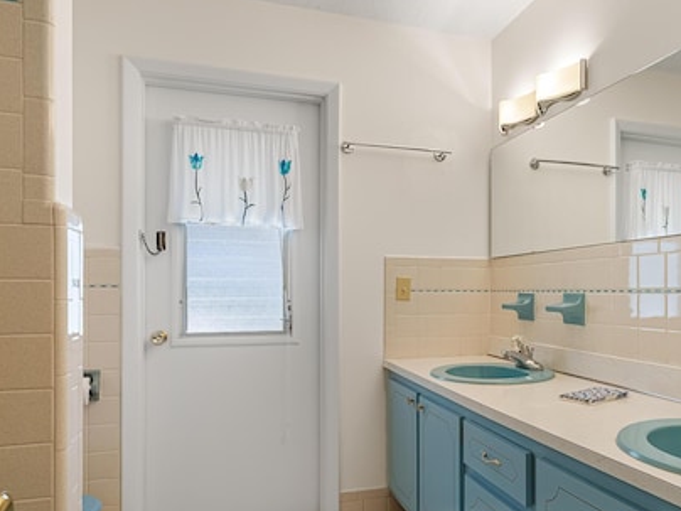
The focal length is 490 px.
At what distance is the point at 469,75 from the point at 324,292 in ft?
4.56

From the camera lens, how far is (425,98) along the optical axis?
2.58m

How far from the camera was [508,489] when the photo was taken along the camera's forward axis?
1.32 meters

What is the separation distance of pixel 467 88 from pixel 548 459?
6.72 ft

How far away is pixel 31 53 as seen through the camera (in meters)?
1.14

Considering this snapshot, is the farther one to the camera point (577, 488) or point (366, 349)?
point (366, 349)

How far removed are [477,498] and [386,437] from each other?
930 mm

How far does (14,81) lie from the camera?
1135 millimetres

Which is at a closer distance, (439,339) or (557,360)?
(557,360)

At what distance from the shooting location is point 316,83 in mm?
2478

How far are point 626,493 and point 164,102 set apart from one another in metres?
2.40

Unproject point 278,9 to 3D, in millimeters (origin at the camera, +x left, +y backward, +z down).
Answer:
(271, -2483, -1152)

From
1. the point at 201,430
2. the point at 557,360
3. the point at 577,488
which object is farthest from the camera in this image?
the point at 201,430

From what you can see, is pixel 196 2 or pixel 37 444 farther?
pixel 196 2

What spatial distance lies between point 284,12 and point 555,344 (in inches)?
78.3

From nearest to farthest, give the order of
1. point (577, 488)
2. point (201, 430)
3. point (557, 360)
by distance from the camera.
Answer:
point (577, 488)
point (557, 360)
point (201, 430)

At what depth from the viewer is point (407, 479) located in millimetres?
2119

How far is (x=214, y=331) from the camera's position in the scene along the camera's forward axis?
246cm

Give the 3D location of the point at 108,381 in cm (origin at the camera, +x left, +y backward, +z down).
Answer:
(97, -221, 55)

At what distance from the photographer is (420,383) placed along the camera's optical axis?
1.94 metres

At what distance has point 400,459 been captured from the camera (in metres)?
2.21

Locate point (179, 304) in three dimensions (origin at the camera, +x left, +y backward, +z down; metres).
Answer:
(0.74, -2.43, 0.24)

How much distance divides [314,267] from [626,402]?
1.60 metres
